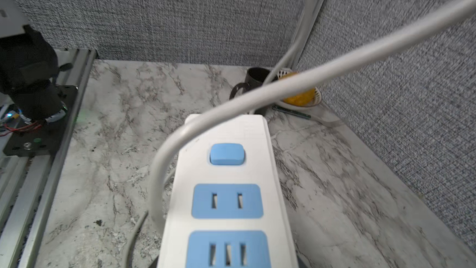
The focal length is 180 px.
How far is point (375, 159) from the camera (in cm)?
50.9
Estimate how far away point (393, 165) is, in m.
0.468
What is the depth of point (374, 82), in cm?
51.3
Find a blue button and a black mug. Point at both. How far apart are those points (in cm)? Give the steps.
Blue button: at (226, 153), depth: about 9.8 cm
Black mug: at (257, 74), depth: about 50.0 cm
Difference in the image plane: about 22.8 cm
Depth difference = 50.0 - 9.8 = 40.2 cm
Total distance = sqrt(difference in the image plane^2 + depth difference^2) = sqrt(22.8^2 + 40.2^2) = 46.2 cm
